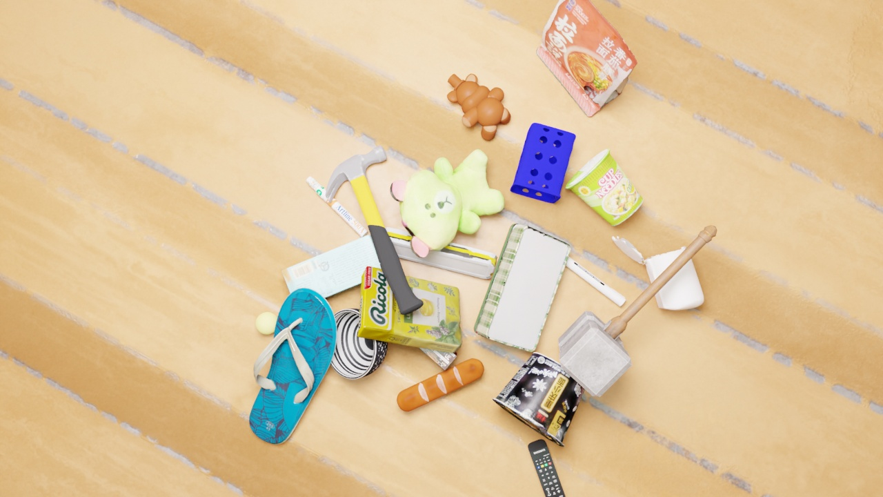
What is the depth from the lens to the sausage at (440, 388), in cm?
111.2
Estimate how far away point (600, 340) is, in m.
0.979
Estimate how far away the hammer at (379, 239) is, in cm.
107.9
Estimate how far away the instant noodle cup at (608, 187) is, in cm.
110.1
